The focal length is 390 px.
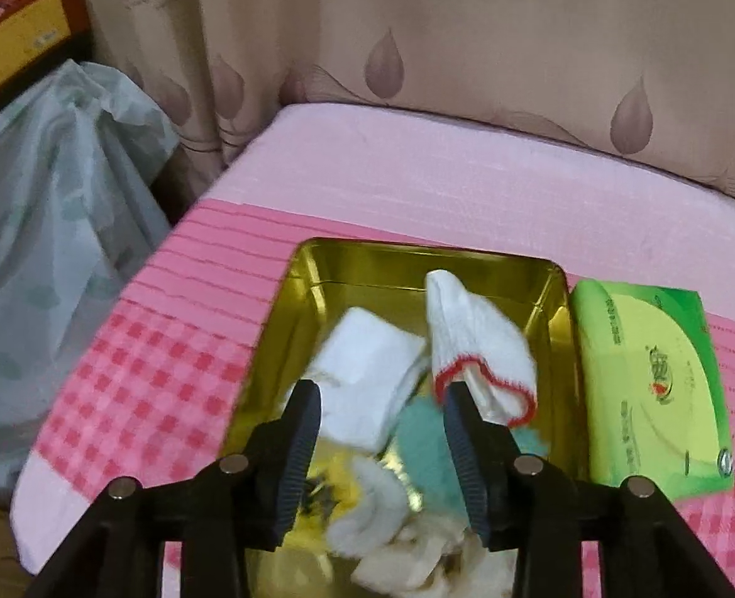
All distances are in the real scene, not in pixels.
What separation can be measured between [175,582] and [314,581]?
0.09 m

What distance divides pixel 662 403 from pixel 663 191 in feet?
1.03

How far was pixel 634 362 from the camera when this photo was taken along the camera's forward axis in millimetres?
163

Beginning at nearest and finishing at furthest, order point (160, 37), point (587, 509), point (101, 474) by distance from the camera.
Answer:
point (587, 509), point (101, 474), point (160, 37)

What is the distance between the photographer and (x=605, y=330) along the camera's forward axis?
179 mm

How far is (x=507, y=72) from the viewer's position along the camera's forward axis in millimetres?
340

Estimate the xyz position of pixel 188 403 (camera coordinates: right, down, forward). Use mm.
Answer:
(-124, 73, 241)

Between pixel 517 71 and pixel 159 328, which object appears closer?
pixel 159 328

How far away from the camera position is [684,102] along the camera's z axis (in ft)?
0.90

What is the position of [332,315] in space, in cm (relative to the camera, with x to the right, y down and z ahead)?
(-2.4, 1.1, 27.2)

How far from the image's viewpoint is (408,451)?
174mm

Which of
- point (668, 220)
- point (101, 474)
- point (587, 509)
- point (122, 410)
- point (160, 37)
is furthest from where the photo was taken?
point (160, 37)

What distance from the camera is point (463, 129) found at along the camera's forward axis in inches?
15.95

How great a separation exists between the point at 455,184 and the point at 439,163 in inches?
1.39

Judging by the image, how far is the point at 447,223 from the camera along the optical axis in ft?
1.06

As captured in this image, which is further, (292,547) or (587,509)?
(292,547)

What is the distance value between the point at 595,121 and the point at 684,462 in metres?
0.36

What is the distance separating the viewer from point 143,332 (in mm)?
277

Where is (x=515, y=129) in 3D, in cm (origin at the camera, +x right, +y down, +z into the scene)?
(16.9, -19.4, 39.1)

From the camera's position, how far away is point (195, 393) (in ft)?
0.81

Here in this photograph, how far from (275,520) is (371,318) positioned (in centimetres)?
17.8

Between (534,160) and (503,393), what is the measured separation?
0.960 feet

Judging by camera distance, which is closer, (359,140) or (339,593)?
(339,593)
